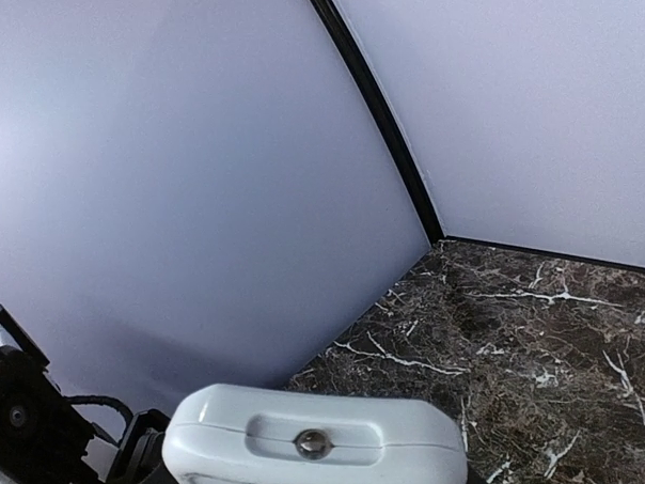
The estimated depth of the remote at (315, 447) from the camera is 49 millimeters.
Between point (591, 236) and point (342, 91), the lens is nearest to point (591, 236).
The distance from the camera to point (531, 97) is 476 millimeters.
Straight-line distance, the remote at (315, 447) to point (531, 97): 594 millimeters.
